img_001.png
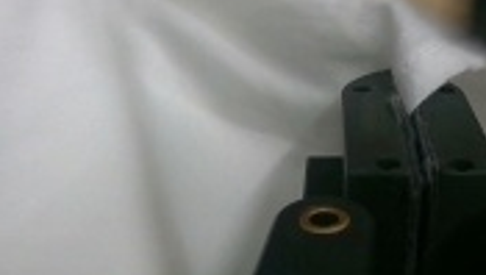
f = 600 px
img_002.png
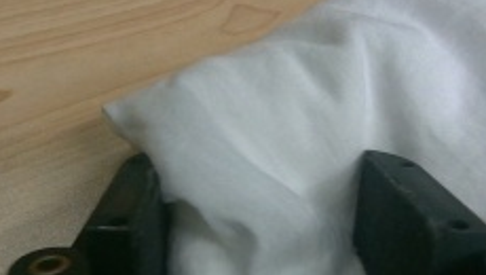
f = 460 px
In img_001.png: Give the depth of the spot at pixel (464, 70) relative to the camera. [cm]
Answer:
11.5 cm.
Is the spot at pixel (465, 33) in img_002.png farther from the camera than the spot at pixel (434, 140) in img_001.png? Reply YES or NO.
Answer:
YES.
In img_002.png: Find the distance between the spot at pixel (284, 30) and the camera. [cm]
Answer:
14.0 cm.
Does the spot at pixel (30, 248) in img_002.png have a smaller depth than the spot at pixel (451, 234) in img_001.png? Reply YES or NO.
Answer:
NO.
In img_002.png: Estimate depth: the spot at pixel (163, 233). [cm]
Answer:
9.1 cm.
